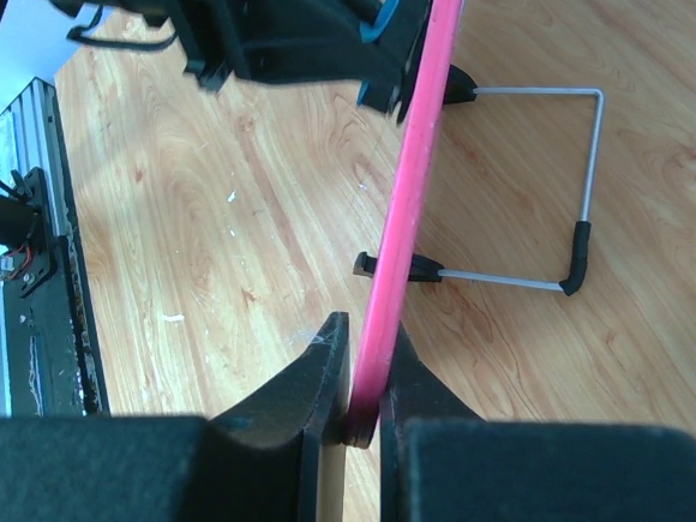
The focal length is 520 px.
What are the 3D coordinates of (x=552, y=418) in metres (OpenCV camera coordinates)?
(0.130, 0.100, 0.316)

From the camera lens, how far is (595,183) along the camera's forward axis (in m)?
0.342

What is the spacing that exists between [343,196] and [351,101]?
0.323 ft

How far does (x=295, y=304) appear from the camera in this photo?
45.7 centimetres

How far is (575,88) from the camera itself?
14.41 inches

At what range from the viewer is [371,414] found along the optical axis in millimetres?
79

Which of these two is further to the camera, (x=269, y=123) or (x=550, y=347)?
(x=269, y=123)

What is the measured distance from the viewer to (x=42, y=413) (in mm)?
604

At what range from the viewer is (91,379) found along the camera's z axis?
58.2 cm

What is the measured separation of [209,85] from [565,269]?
0.808 ft

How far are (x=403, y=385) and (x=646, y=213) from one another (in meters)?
0.296

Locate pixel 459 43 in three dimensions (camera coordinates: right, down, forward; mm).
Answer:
(97, -188, 440)

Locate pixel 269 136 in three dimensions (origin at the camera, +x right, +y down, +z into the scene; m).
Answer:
(-0.080, -0.129, 0.540)

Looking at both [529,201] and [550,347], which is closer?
[550,347]

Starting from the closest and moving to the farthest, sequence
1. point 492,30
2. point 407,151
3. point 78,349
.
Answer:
point 407,151, point 492,30, point 78,349

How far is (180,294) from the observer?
54.4cm

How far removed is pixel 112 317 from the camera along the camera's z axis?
0.593m

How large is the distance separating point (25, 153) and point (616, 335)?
0.865 meters

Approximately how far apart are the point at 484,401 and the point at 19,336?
0.603m

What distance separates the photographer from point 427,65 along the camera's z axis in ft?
0.333

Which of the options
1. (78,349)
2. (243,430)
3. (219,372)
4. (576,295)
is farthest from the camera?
(78,349)

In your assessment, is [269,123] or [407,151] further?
[269,123]

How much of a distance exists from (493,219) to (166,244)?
1.205 ft
